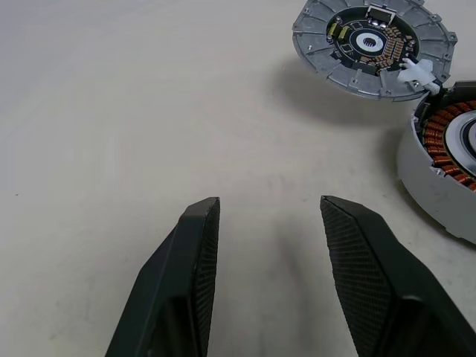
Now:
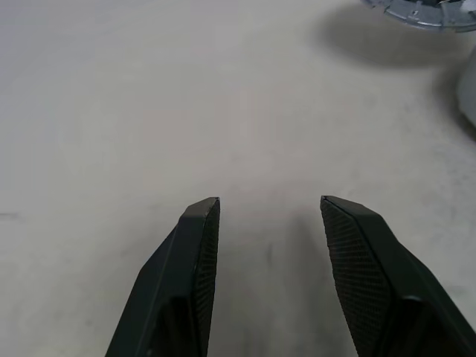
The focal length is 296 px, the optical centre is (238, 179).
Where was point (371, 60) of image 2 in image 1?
[322, 118]
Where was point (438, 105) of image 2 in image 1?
[381, 167]
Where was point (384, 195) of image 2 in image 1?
hidden
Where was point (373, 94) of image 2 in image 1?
[322, 153]
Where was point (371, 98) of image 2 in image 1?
[319, 158]
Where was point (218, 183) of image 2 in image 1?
hidden
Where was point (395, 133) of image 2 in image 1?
[340, 195]
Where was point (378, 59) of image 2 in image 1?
[329, 118]
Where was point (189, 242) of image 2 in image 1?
on the gripper
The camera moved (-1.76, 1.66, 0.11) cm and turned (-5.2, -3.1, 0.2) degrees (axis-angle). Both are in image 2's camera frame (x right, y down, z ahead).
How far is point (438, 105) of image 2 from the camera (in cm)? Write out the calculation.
In image 1: (381, 167)
Lens distortion: small
With the camera's turn undone = (381, 167) rotated by (5.2, 3.1, -0.2) degrees = (402, 139)
Parallax in x = 402 − 438 = -36 px
Pixels from centre = 402 − 238 = 164 px
Depth = (focal length × move right − pixels from centre × move ahead) / parallax = (296 × (-1.76) − 164 × 0.11) / (-36) = (-520.96 − 18.04) / (-36) = -539 / (-36) = 15.0 cm
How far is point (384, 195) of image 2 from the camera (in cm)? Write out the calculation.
In image 1: hidden, so can't triangulate
Estimated depth ≈ 12.3 cm
